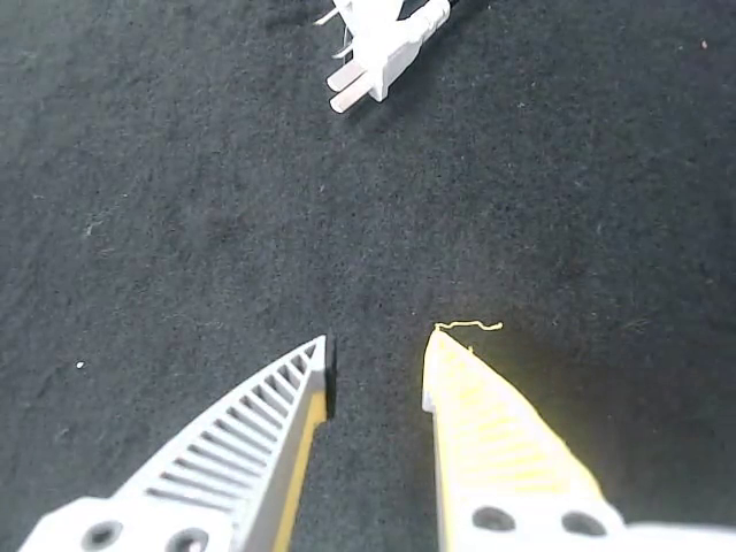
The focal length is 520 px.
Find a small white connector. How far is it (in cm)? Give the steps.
Pixel: (384, 48)
Edges: (361, 31), (406, 67)
Size in the image = √((406 − 361)² + (67 − 31)²) = 58 px
Actual size ≈ 2.0 cm
Distance from the camera = focal length × actual size / size in the image = 520 × 2.0 / 58 = 17.9 cm
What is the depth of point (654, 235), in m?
0.15
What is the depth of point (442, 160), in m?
0.17
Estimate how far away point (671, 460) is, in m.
0.14
